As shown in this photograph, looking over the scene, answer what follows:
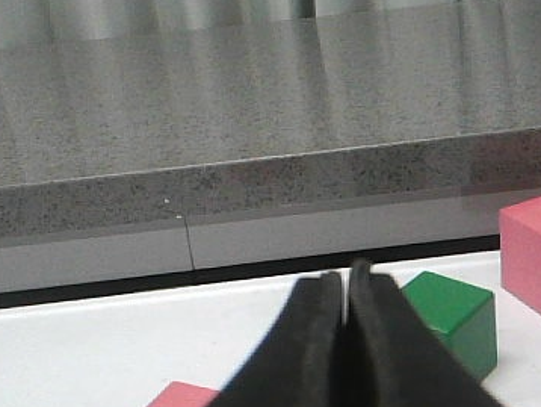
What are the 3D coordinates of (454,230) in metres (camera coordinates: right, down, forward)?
(0.139, 0.021, 0.552)

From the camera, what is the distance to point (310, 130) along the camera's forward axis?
57.8cm

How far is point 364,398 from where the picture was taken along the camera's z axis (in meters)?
0.096

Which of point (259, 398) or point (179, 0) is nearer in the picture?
point (259, 398)

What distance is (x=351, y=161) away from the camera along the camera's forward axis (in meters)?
0.530

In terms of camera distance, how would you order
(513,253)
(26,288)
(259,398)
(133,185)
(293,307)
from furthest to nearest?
(26,288), (133,185), (513,253), (293,307), (259,398)

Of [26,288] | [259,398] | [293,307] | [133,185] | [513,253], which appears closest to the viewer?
[259,398]

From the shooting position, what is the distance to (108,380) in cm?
48.6

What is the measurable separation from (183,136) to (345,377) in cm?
51.2

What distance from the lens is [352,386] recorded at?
0.108 metres

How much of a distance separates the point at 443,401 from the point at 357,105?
562 millimetres

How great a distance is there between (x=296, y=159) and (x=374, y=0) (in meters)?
0.687

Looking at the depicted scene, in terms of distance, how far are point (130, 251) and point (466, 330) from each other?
0.910 ft

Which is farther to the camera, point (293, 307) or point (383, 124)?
point (383, 124)

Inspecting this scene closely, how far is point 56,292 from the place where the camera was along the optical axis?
23.44 inches

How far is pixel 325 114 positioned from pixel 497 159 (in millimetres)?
157

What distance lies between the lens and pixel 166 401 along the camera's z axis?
0.355 m

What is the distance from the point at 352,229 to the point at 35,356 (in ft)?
0.771

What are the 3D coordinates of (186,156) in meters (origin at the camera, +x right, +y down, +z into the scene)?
(-0.062, -0.035, 0.560)

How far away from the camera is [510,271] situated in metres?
0.492

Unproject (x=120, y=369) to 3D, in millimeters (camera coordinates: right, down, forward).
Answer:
(-94, 105, 495)

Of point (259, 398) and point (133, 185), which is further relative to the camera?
point (133, 185)

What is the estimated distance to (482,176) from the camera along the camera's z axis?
0.530 meters
